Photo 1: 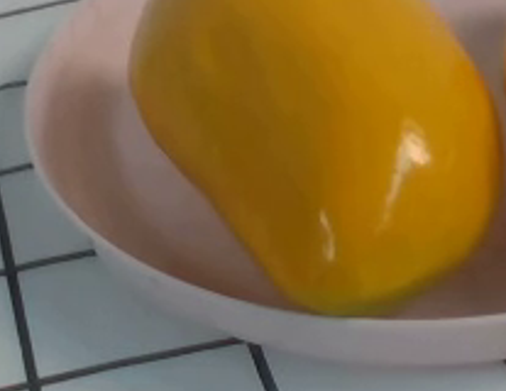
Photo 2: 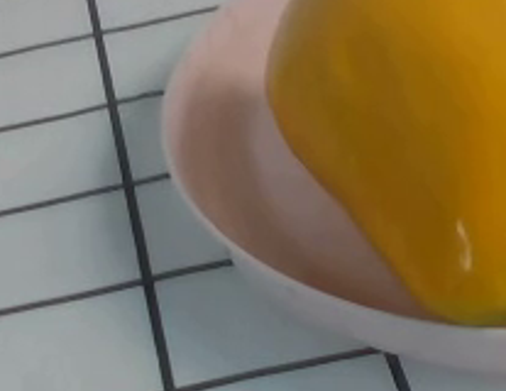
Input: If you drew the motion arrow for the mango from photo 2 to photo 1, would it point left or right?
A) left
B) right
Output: A
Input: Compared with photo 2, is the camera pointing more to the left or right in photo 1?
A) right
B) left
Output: A
